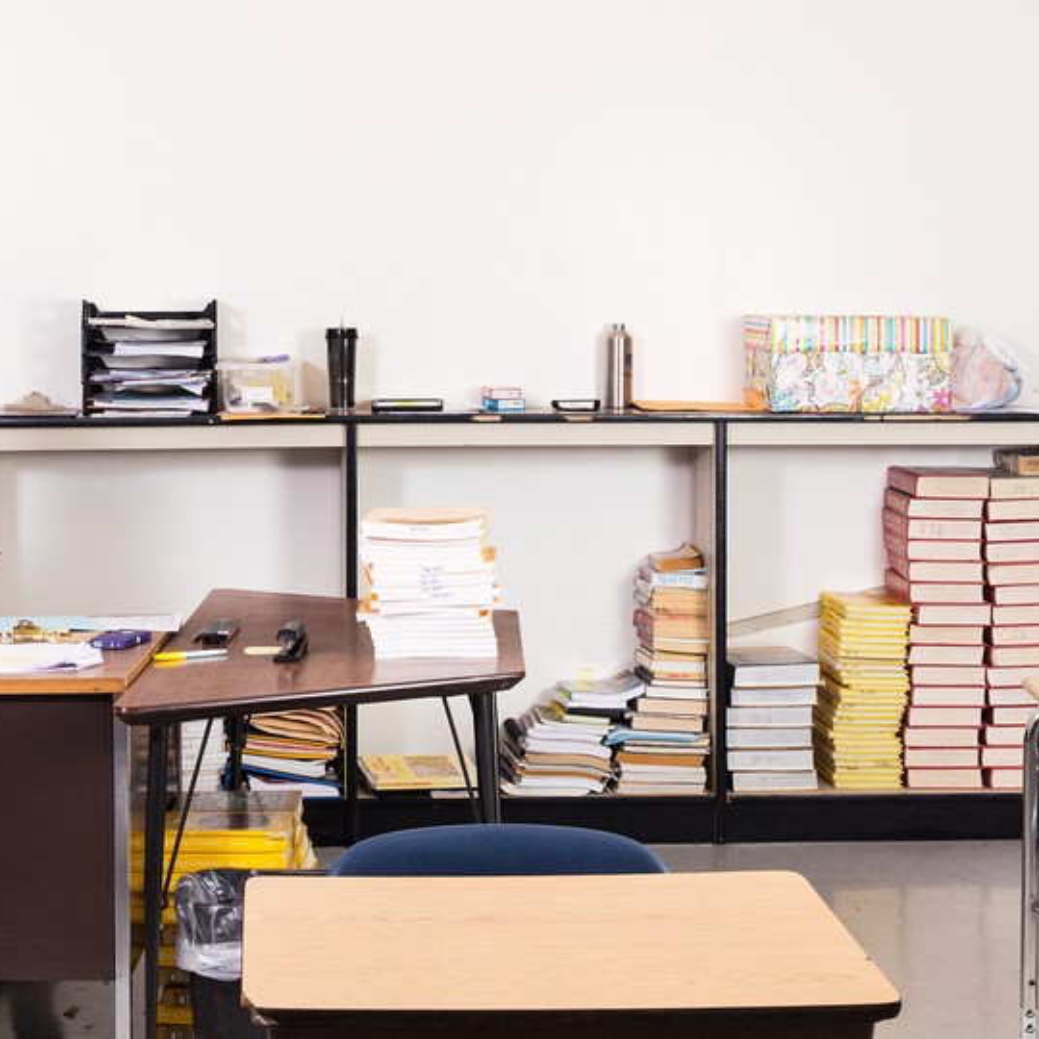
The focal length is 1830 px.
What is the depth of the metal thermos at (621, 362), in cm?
535.9
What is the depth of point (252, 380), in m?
5.199
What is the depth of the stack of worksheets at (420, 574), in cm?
360.2
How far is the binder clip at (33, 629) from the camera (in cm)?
389.6
